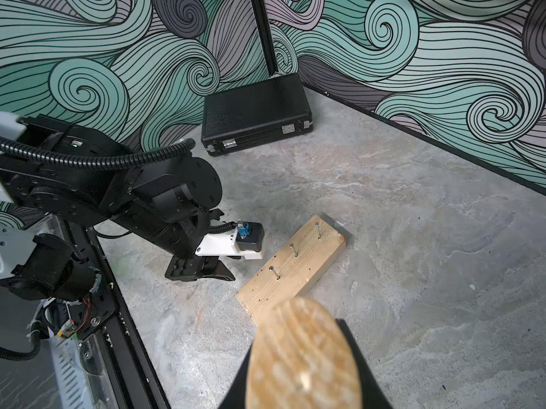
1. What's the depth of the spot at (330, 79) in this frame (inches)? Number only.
28.6
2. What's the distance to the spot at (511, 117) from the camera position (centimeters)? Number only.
40.3
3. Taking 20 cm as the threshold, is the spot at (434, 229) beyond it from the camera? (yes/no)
yes
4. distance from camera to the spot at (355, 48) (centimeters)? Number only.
59.6
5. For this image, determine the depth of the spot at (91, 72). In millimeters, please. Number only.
608
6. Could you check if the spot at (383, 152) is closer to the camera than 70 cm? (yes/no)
yes
